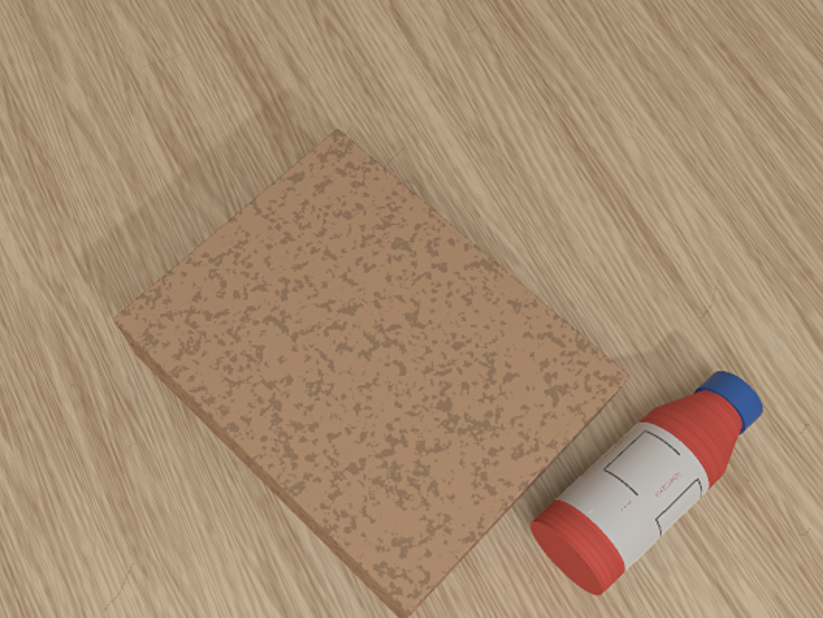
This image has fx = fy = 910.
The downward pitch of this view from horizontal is 66 deg.
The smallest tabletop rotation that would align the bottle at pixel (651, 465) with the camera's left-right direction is 43 deg.
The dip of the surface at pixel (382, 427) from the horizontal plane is 0 deg.
